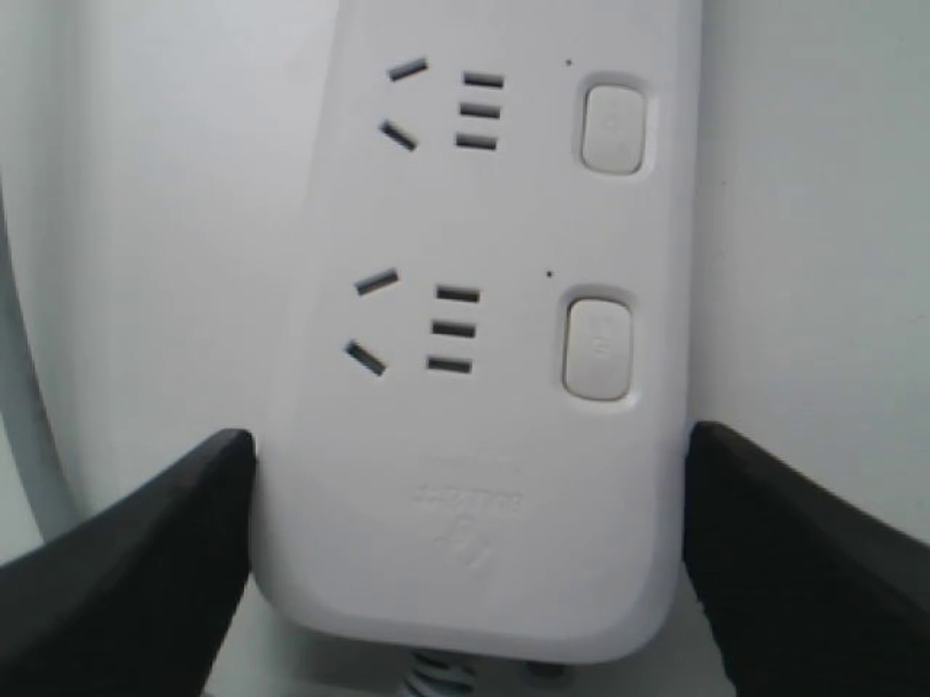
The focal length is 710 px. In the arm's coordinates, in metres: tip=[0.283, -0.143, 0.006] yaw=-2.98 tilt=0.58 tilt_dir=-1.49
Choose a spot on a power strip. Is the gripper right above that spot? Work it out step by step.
Power strip: at (494, 452)
Going straight down, the gripper lands at: (472, 506)
Gap right in the image ~ 0.002 m
Gap up in the image ~ 0.009 m
Image right, in the arm's axes = (cos(yaw), sin(yaw)) = (cos(-2.98), sin(-2.98)) = (-0.987, -0.161)
Image up, in the arm's axes = (-sin(yaw), cos(yaw)) = (0.161, -0.987)
Move = gap right * image right + gap up * image up = 0.002 * (-0.987, -0.161) + 0.009 * (0.161, -0.987) = (-0.001, -0.009) m
Target = tip + move = (0.283, -0.143) + (-0.001, -0.009) = (0.282, -0.152) m
Length of the move = sqrt((-0.001)**2 + (-0.009)**2) = 0.009 m
Lined up (within 0.02 m)? 0.009 < 0.02, so yes
